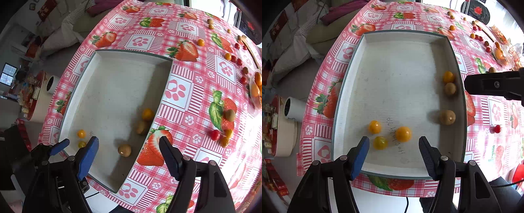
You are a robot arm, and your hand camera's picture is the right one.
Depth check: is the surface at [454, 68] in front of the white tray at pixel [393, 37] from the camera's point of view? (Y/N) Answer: Y
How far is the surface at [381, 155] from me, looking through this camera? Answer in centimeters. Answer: 15.7
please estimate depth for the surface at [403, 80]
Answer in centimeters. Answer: 18.3
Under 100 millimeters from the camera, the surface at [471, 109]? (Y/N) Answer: N
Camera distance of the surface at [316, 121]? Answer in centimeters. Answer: 15.3
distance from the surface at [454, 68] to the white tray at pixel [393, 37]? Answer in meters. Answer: 0.162
